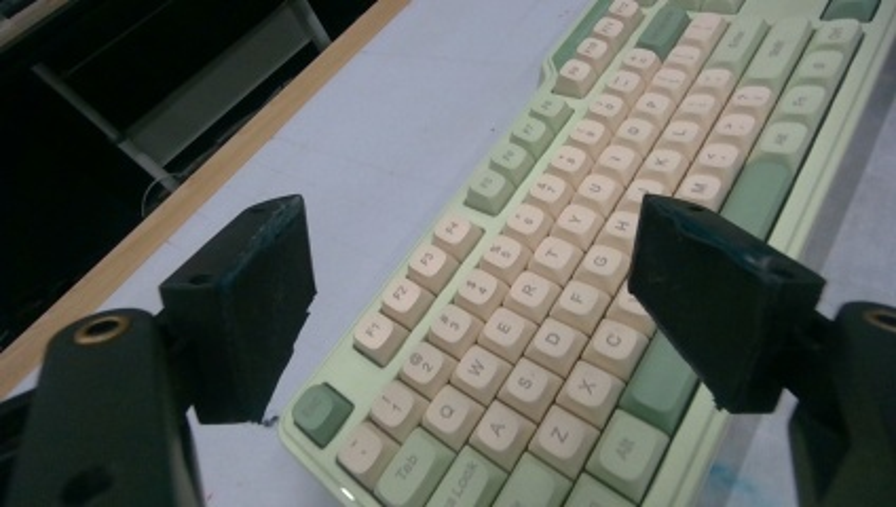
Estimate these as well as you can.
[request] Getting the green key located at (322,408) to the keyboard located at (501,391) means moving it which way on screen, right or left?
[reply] right
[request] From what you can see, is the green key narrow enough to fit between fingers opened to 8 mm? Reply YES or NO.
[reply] NO.
